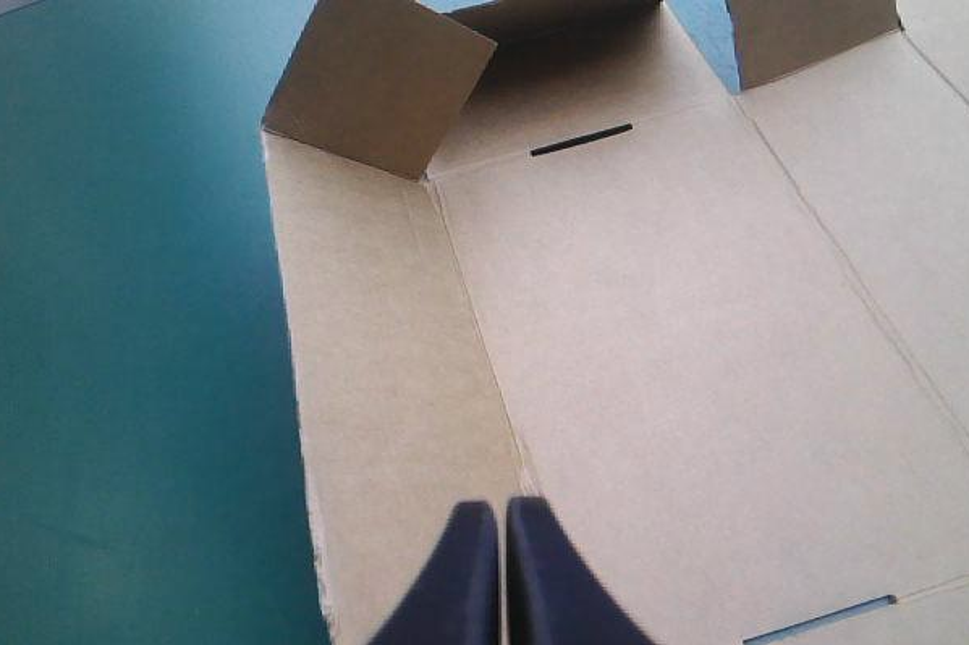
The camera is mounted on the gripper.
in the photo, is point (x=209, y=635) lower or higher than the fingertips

lower

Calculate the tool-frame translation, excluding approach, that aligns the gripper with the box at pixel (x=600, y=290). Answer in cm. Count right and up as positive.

(+5.3, -3.8)

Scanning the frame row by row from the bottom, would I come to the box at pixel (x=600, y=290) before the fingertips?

no

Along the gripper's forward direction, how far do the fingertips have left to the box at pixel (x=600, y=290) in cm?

26.7

